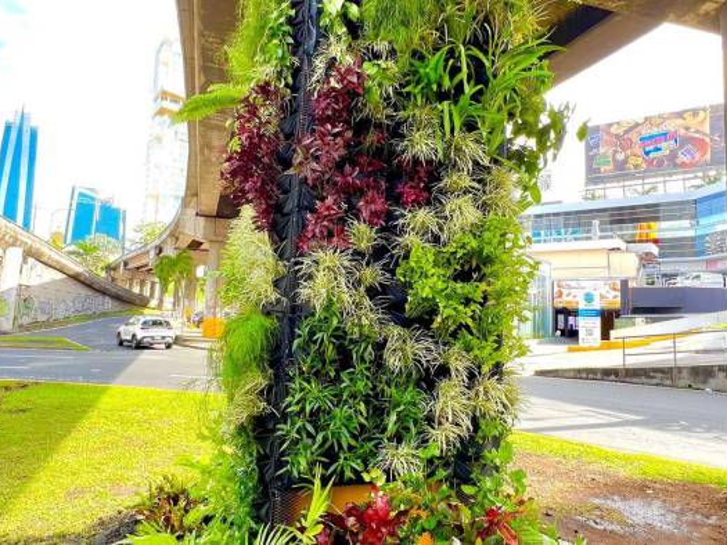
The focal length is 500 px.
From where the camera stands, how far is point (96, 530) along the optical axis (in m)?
3.18

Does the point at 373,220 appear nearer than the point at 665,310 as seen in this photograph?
Yes

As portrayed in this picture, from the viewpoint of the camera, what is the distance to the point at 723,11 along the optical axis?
4511mm

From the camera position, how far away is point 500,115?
8.12 feet

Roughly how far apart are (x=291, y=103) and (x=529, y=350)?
173cm

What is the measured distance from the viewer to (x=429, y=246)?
7.67 feet

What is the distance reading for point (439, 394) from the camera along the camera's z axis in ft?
7.62

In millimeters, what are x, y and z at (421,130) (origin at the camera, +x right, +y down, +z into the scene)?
(283, -685, 2401)

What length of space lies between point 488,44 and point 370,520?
2341 millimetres

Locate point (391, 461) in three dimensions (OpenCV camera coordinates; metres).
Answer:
(0.13, 0.85, 2.24)

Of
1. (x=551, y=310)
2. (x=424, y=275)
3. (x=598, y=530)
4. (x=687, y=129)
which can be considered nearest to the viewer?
(x=424, y=275)

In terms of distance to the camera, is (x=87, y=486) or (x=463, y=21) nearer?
(x=463, y=21)

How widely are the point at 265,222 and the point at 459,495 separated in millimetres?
1650

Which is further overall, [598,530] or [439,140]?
[598,530]

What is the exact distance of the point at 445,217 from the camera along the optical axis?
7.96 feet

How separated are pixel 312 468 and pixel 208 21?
7771 millimetres

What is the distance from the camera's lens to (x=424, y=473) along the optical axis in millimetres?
2282

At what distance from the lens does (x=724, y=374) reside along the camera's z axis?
12.2 meters

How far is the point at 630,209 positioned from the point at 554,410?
53736 millimetres

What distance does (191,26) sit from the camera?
833cm

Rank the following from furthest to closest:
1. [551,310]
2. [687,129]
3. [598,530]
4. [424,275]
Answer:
1. [687,129]
2. [551,310]
3. [598,530]
4. [424,275]

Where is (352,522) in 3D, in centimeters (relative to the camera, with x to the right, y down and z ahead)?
(-4, 105, 211)

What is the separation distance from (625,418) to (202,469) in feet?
27.6
